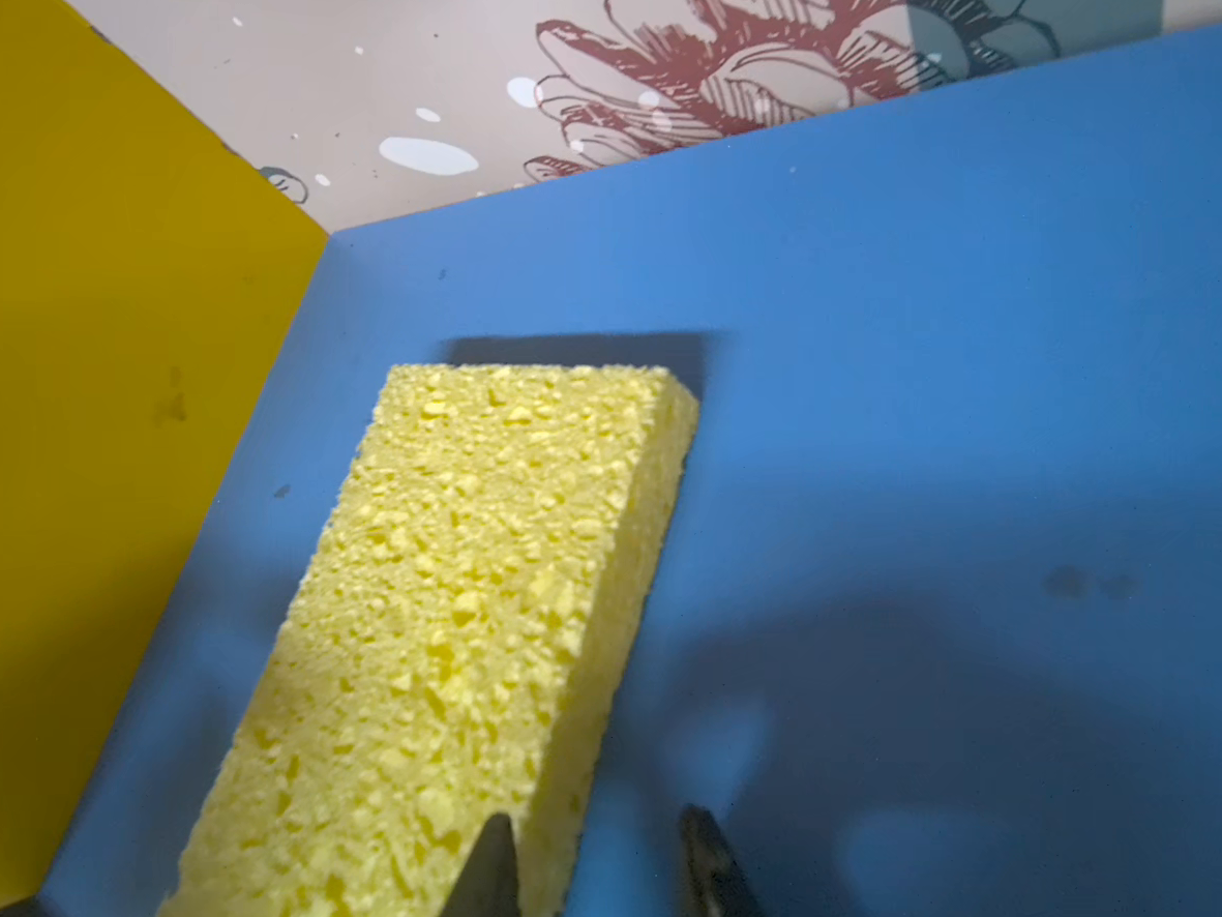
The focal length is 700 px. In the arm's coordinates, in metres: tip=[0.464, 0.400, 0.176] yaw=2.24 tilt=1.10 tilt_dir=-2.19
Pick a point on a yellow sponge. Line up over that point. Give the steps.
Yellow sponge: pixel (429, 703)
Going straight down, the gripper lands at: (650, 855)
Offset right in the image ≈ -0.032 m
Offset up in the image ≈ 0.021 m
Image right, in the arm's axes = (cos(yaw), sin(yaw)) = (cos(2.24), sin(2.24)) = (-0.620, 0.784)
Image up, in the arm's axes = (-sin(yaw), cos(yaw)) = (-0.784, -0.620)
Move = offset right * image right + offset up * image up = -0.032 * (-0.620, 0.784) + 0.021 * (-0.784, -0.620) = (0.003, -0.038) m
New position = tip + move = (0.464, 0.400) + (0.003, -0.038) = (0.467, 0.362) m
Length of the move = sqrt(0.003^2 + (-0.038)^2) = 0.038 m
Lined up before the move (within 0.02 m)? 0.038 >= 0.02, so no
